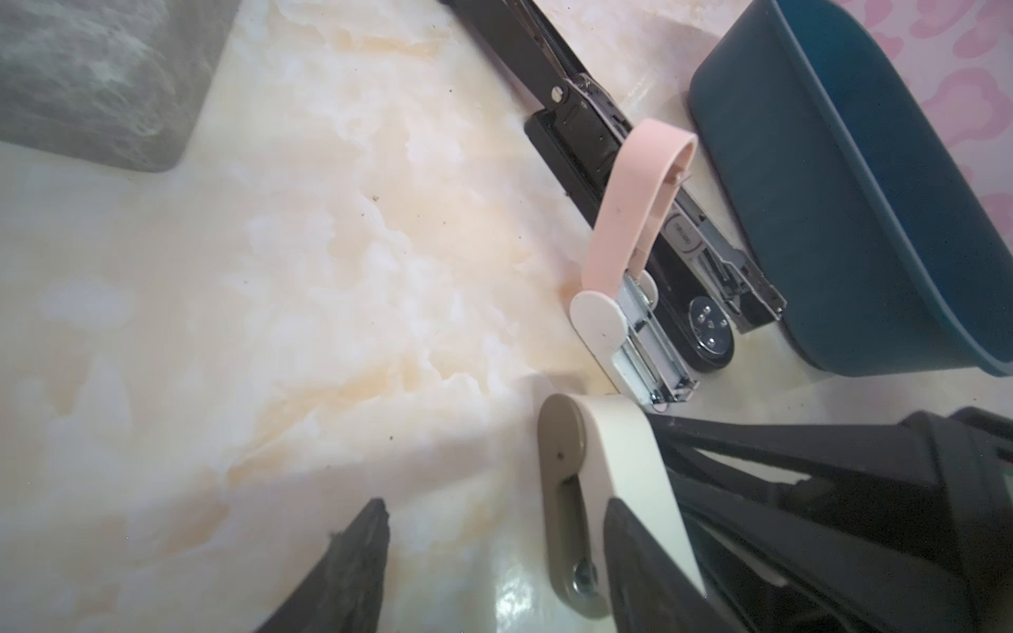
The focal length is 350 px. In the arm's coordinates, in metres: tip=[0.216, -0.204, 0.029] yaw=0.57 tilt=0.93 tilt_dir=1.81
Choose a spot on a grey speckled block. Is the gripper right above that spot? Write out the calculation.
Grey speckled block: pixel (107, 67)
Going straight down, the gripper lands at: (460, 512)
Error right in the image ≈ -0.102 m
Error up in the image ≈ 0.094 m
Image right, in the arm's axes = (cos(yaw), sin(yaw)) = (cos(0.57), sin(0.57)) = (0.842, 0.540)
Image up, in the arm's axes = (-sin(yaw), cos(yaw)) = (-0.540, 0.842)
Move = error right × image right + error up × image up = -0.102 × (0.842, 0.540) + 0.094 × (-0.540, 0.842) = (-0.137, 0.024) m
Target = tip + move = (0.216, -0.204) + (-0.137, 0.024) = (0.079, -0.180) m
Length of the move = √((-0.137)² + 0.024²) = 0.139 m
Lined up (within 0.02 m)? 0.139 ≥ 0.02, so no
